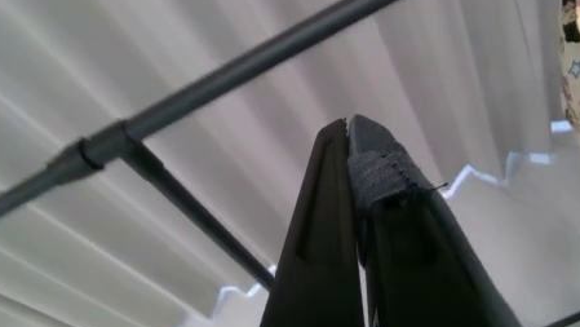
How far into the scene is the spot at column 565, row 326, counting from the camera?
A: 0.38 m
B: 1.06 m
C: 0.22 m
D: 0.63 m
B
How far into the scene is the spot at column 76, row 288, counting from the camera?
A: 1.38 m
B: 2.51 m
A
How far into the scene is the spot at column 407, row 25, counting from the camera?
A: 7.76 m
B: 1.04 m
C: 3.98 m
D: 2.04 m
B
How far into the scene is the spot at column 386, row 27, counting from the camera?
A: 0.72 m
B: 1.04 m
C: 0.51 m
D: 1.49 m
B
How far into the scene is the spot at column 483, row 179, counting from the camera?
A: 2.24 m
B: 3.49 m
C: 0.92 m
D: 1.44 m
D
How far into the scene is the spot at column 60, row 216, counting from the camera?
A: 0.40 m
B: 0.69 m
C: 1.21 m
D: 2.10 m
C
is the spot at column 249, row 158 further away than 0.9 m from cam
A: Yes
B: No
A
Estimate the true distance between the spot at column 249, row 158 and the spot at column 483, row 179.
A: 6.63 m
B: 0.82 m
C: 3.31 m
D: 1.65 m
B
